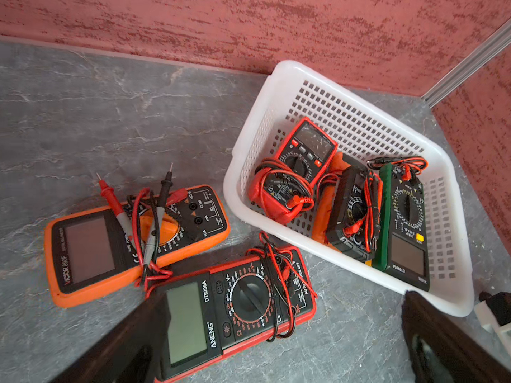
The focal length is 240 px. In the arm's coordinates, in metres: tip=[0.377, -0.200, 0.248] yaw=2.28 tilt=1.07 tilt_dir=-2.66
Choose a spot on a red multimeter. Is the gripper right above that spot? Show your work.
Red multimeter: at (236, 312)
Going straight down, the gripper lands at: (209, 318)
Gap right in the image ≈ 0.028 m
Gap up in the image ≈ 0.006 m
Image right, in the arm's axes = (cos(yaw), sin(yaw)) = (cos(2.28), sin(2.28)) = (-0.651, 0.759)
Image up, in the arm's axes = (-sin(yaw), cos(yaw)) = (-0.759, -0.651)
Move = gap right × image right + gap up × image up = 0.028 × (-0.651, 0.759) + 0.006 × (-0.759, -0.651) = (-0.023, 0.017) m
Target = tip + move = (0.377, -0.200) + (-0.023, 0.017) = (0.354, -0.183) m
Distance to move = √((-0.023)² + 0.017²) = 0.029 m
Lined up (within 0.02 m)? 0.029 ≥ 0.02, so no
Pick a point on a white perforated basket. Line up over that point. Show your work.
White perforated basket: at (277, 77)
Going straight down, the gripper lands at: (209, 318)
Gap right in the image ≈ 0.041 m
Gap up in the image ≈ 0.284 m
Image right, in the arm's axes = (cos(yaw), sin(yaw)) = (cos(2.28), sin(2.28)) = (-0.651, 0.759)
Image up, in the arm's axes = (-sin(yaw), cos(yaw)) = (-0.759, -0.651)
Move = gap right × image right + gap up × image up = 0.041 × (-0.651, 0.759) + 0.284 × (-0.759, -0.651) = (-0.242, -0.154) m
Target = tip + move = (0.377, -0.200) + (-0.242, -0.154) = (0.135, -0.354) m
Distance to move = √((-0.242)² + (-0.154)²) = 0.287 m
Lined up before the move (within 0.02 m)? 0.287 ≥ 0.02, so no
